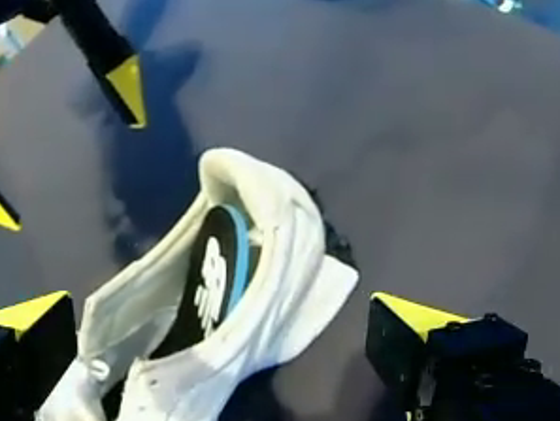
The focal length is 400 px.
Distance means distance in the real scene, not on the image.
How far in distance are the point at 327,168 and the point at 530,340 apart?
0.656 feet

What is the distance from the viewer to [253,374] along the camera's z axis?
9.88 inches

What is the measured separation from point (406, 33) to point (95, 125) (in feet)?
1.234

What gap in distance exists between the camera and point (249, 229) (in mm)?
204

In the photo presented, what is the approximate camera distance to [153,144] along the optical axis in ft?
1.286

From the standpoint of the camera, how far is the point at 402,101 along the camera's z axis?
319 millimetres

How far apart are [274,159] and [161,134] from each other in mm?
138

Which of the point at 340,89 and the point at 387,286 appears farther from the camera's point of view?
the point at 340,89

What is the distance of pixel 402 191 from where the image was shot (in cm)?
28.2

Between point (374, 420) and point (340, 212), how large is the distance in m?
0.148

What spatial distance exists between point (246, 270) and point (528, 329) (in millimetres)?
180

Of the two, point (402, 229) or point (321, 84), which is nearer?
point (402, 229)

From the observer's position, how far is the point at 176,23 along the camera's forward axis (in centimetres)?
50.3

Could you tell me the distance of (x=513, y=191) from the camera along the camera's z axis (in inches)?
9.87

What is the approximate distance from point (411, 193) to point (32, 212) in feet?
1.327

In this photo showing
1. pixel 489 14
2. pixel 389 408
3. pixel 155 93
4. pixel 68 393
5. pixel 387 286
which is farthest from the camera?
pixel 155 93

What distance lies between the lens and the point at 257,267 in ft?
0.640

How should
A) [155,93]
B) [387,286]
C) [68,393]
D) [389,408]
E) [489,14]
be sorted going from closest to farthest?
1. [68,393]
2. [389,408]
3. [387,286]
4. [489,14]
5. [155,93]

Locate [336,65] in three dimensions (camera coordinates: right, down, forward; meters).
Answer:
(0.057, -0.137, 0.363)

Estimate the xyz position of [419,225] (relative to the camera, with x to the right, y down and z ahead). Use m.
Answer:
(0.097, 0.013, 0.266)

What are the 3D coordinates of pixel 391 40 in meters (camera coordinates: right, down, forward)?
(0.113, -0.160, 0.354)

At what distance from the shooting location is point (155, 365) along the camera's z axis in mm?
153

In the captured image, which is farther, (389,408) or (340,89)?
(340,89)
